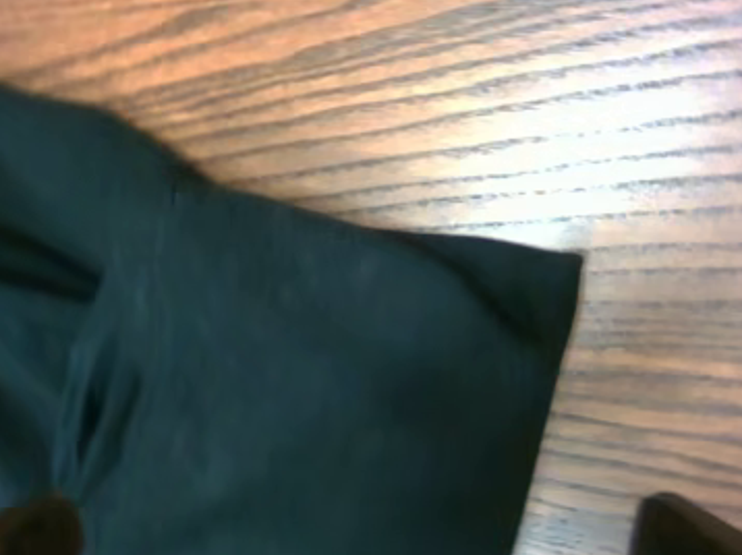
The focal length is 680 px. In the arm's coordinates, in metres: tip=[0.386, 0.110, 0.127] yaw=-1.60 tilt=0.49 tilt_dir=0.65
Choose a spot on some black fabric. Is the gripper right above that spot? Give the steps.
Black fabric: at (3, 305)
Going straight down, the gripper lands at: (479, 372)
Gap right in the image ~ -0.171 m
Gap up in the image ~ 0.016 m
Image right, in the arm's axes = (cos(yaw), sin(yaw)) = (cos(-1.60), sin(-1.60)) = (-0.029, -1.000)
Image up, in the arm's axes = (-sin(yaw), cos(yaw)) = (1.000, -0.029)
Move = gap right * image right + gap up * image up = -0.171 * (-0.029, -1.000) + 0.016 * (1.000, -0.029) = (0.021, 0.171) m
New position = tip + move = (0.386, 0.110) + (0.021, 0.171) = (0.407, 0.281) m
Length of the move = sqrt(0.021**2 + 0.171**2) = 0.172 m
Lined up (within 0.02 m)? 0.172 >= 0.02, so no
